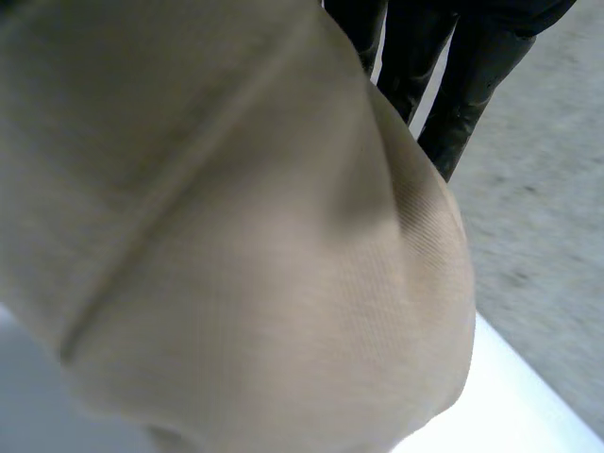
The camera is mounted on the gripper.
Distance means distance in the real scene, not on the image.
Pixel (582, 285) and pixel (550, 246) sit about 59 mm from each other.
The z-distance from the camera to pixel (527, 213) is 501 mm.
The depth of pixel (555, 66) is 488 mm.
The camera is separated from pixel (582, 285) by 469 mm.
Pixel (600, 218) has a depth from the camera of 461 mm.
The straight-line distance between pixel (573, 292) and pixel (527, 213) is 114 mm.
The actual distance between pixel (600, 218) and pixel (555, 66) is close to 207 mm.
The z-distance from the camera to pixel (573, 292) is 474 mm.
